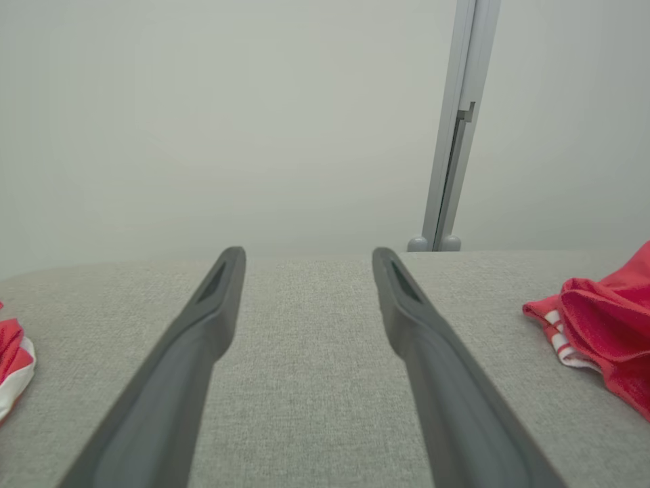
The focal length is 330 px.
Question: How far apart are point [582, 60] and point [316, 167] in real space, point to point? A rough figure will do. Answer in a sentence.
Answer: The actual distance between point [582, 60] and point [316, 167] is close to 0.48 metres.

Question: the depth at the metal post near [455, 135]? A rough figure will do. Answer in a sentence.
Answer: The depth of the metal post near [455, 135] is 0.60 metres.

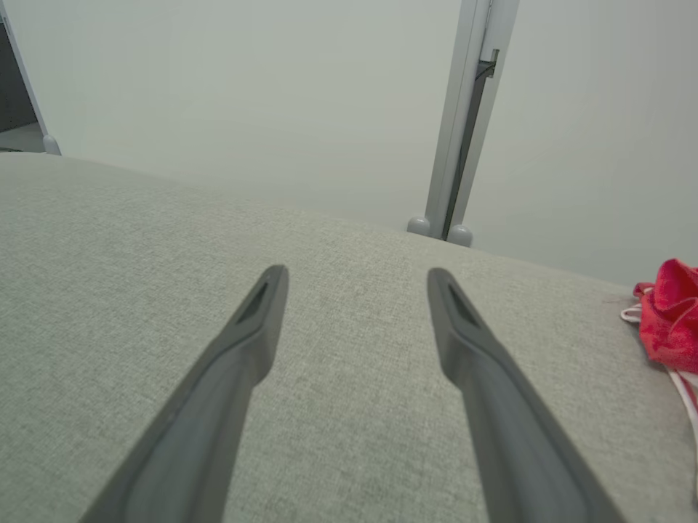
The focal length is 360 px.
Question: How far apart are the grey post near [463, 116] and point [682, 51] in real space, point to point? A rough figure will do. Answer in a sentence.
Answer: The actual distance between the grey post near [463, 116] and point [682, 51] is close to 0.25 metres.

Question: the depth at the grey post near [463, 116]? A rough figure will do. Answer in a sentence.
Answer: The depth of the grey post near [463, 116] is 0.49 metres.

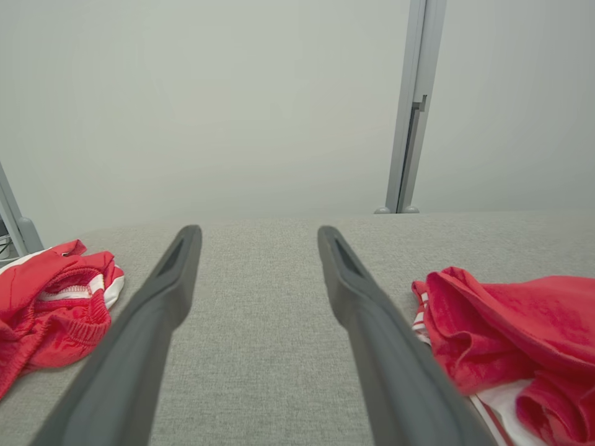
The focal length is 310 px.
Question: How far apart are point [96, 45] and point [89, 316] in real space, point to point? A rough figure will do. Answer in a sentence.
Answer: The actual distance between point [96, 45] and point [89, 316] is close to 0.59 metres.

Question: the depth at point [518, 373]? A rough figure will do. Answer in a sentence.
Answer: The depth of point [518, 373] is 0.20 metres.

